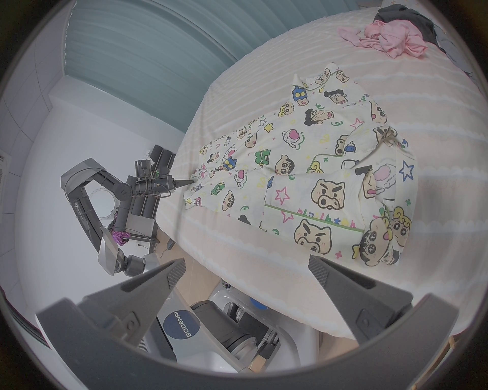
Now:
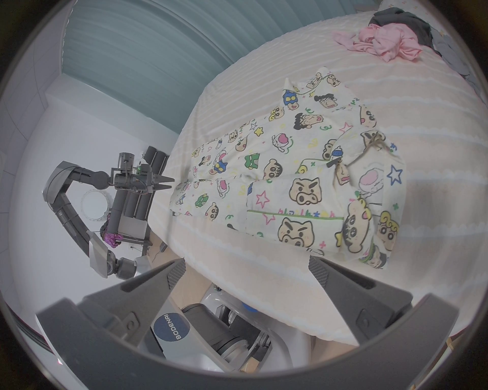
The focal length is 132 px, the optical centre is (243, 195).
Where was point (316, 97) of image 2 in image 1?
[325, 93]
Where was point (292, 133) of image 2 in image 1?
[303, 129]
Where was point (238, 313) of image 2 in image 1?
[246, 310]
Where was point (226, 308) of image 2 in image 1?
[235, 305]
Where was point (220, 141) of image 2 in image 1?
[229, 138]
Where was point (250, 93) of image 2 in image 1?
[258, 90]
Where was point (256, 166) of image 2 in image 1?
[267, 162]
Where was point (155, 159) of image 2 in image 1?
[162, 157]
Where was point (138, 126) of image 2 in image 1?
[144, 125]
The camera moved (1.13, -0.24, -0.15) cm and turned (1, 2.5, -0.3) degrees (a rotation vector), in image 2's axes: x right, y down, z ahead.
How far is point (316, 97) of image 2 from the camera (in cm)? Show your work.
In image 1: (325, 93)
Lens distortion: too large to triangulate
Depth by eye ≈ 22.4 cm
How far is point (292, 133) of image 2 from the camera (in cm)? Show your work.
In image 1: (303, 129)
Lens distortion: too large to triangulate
Depth by eye ≈ 24.5 cm
